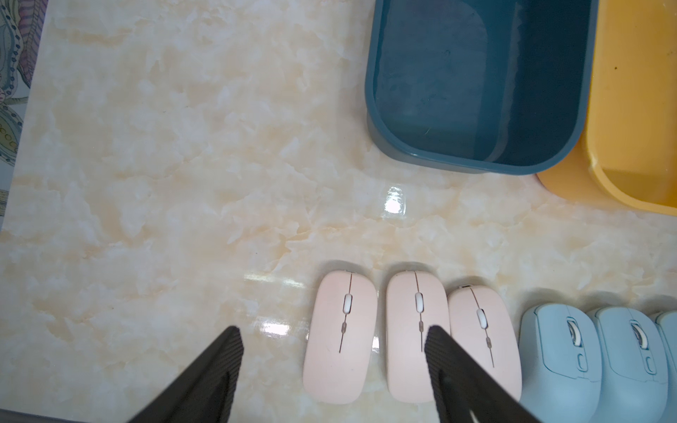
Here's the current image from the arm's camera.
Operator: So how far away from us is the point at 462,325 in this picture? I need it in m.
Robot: about 0.214 m
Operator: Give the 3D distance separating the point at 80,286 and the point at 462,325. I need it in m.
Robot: about 0.357 m
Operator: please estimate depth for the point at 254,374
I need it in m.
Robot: about 0.226 m
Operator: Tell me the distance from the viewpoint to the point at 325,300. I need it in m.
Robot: about 0.212 m
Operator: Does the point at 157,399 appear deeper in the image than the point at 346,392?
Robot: no
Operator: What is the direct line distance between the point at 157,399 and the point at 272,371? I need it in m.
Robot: about 0.195 m
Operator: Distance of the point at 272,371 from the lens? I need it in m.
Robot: about 0.227 m
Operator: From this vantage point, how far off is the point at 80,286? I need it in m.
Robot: about 0.224 m
